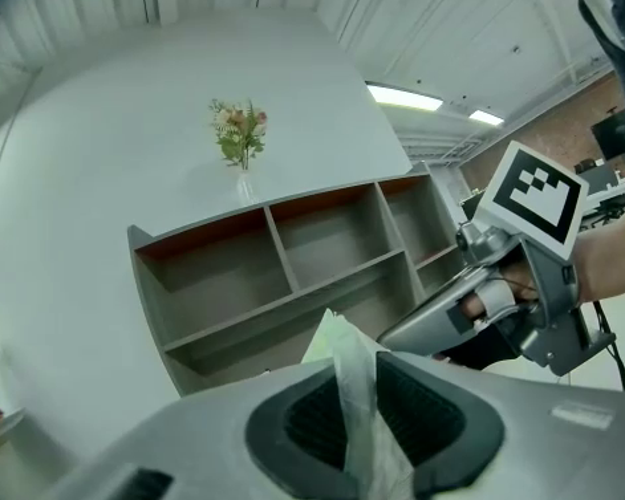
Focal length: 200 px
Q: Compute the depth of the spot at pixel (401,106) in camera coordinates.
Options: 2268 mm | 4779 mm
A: 2268 mm
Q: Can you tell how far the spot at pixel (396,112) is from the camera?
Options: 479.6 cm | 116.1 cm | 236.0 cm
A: 236.0 cm
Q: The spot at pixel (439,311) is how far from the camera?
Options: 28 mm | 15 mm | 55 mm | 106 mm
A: 106 mm
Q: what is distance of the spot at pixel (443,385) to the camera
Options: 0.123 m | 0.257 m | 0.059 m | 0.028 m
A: 0.059 m
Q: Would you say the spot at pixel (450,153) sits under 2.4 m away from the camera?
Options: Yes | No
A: No
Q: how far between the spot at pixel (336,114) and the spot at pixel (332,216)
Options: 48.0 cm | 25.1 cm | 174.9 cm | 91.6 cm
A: 48.0 cm
